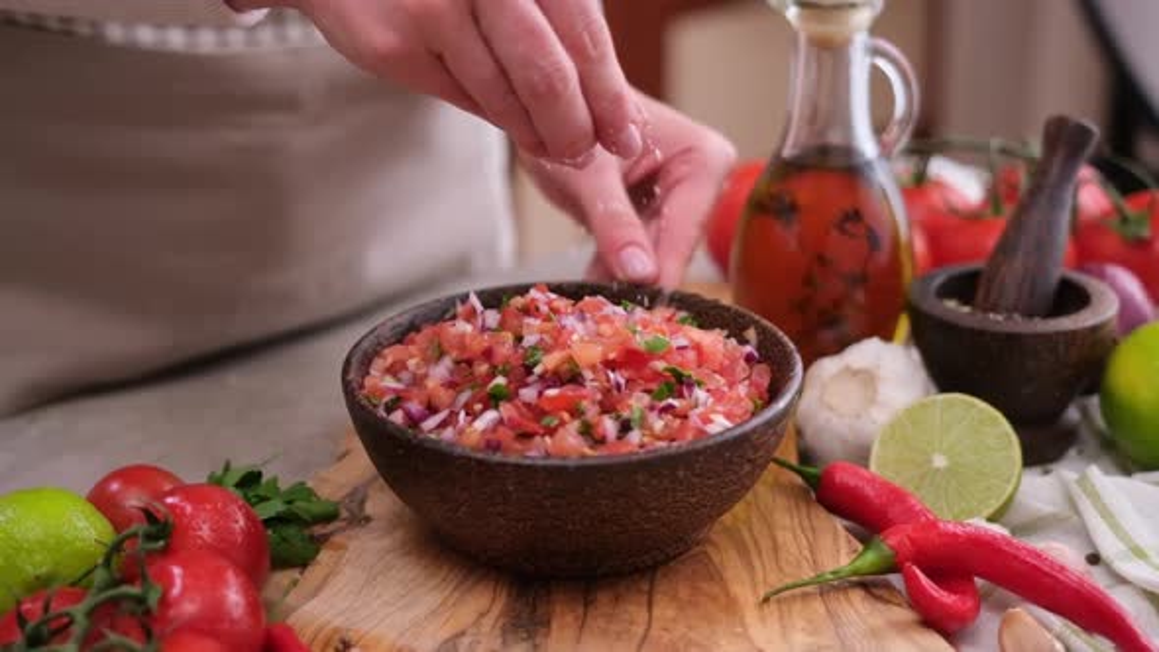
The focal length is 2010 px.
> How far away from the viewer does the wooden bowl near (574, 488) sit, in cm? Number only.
65.3
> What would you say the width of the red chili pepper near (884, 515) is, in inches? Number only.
0.8
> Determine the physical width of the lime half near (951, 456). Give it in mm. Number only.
55
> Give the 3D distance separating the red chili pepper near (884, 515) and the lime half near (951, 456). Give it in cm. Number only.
4.6
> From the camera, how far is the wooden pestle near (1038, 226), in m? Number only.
0.805
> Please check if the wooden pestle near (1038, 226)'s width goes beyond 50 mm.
No
